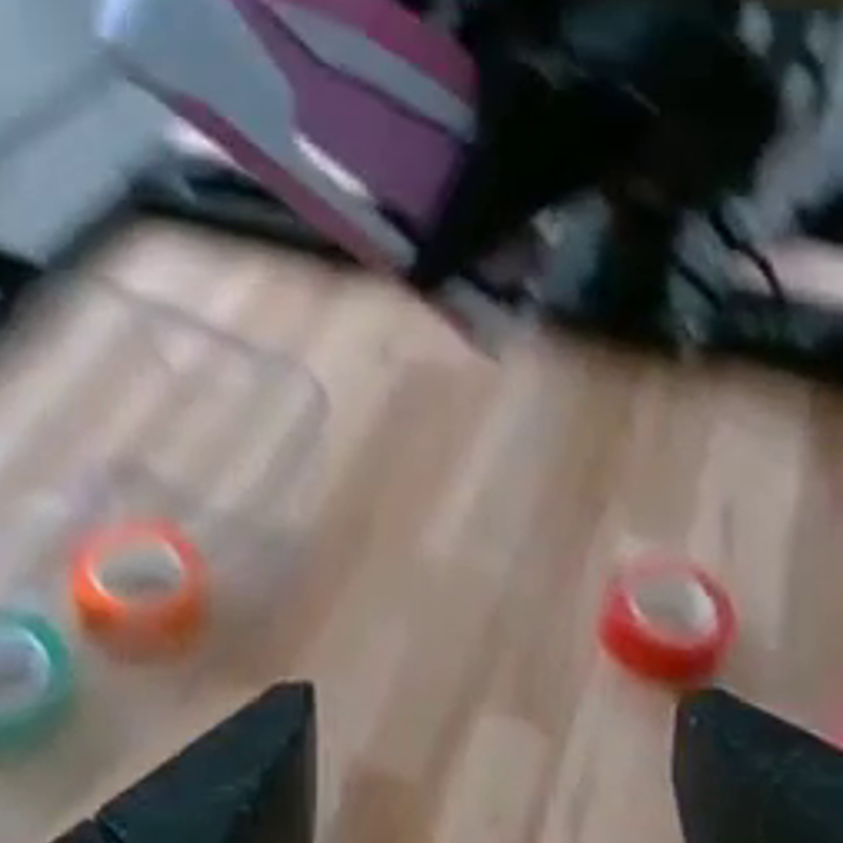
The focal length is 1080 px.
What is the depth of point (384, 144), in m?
0.33
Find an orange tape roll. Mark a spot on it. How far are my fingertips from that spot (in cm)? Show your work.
Where the fingertips would meet: pixel (500, 754), depth ≈ 11.0 cm
Orange tape roll: pixel (664, 608), depth ≈ 53.8 cm
Ahead = object depth - fingertip depth = 53.8 - 11.0 = 42.8 cm
Right of the fingertips ≈ 12.2 cm
Down from the fingertips ≈ 0.2 cm
Total distance = sqrt(ahead^2 + right^2 + down^2) = sqrt(42.8^2 + 12.2^2 + 0.2^2) = 44.5 cm
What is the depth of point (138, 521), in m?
0.58
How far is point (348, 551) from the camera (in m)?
0.57
